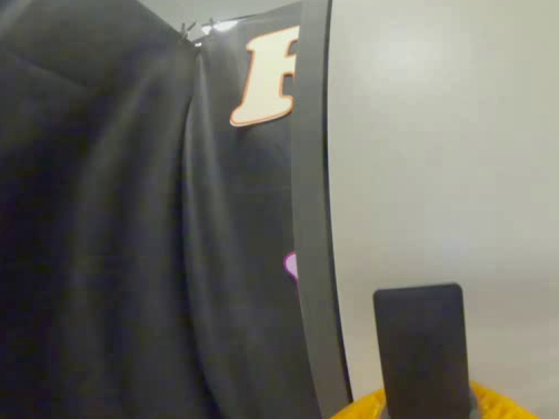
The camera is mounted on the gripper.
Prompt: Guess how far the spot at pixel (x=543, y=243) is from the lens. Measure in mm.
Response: About 119 mm.

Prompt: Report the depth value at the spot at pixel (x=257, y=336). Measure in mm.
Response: About 676 mm.

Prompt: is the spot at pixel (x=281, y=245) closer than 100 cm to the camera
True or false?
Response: True.

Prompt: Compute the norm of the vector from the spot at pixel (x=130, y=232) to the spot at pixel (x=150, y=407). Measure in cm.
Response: About 39.2 cm.

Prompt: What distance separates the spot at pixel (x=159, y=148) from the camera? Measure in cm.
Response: About 77.4 cm.

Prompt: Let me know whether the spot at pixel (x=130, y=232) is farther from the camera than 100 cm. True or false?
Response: False.

